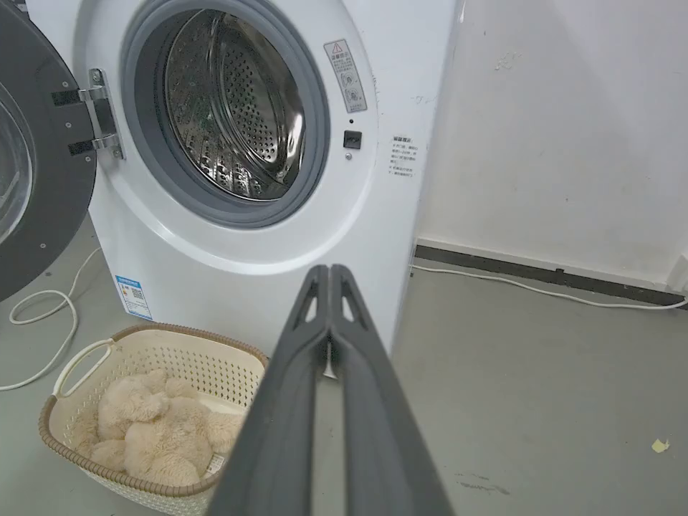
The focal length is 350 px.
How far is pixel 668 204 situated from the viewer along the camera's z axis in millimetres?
841

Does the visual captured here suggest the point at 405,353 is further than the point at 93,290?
No

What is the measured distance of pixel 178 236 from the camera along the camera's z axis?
2.039 feet

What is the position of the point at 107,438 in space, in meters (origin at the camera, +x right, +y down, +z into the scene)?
(-0.357, 0.274, 0.502)

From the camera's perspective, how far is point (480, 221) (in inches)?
38.76

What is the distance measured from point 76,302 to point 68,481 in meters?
0.487

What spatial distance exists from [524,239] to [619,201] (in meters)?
0.224

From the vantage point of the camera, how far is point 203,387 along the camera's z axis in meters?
0.637

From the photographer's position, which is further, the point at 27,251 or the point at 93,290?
the point at 93,290

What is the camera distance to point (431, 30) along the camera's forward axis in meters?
0.348

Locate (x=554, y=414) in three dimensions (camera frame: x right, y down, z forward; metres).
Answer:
(0.394, 0.294, 0.678)

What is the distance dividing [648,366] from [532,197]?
1.486 feet

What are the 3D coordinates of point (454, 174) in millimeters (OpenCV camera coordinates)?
(288, -219, 936)

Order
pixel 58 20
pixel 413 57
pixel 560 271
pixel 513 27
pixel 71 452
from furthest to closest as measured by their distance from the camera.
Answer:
pixel 560 271 > pixel 513 27 > pixel 58 20 > pixel 71 452 > pixel 413 57

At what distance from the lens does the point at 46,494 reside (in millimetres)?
489

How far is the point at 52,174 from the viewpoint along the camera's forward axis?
1.589 feet

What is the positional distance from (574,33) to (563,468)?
32.46 inches

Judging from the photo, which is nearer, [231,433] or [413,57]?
[413,57]

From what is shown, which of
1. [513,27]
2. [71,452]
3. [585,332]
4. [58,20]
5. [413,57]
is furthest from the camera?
[585,332]

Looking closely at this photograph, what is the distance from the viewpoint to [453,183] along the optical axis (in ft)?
3.113

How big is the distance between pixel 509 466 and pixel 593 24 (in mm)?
851

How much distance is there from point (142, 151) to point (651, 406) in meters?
1.048

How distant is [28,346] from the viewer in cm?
72.0
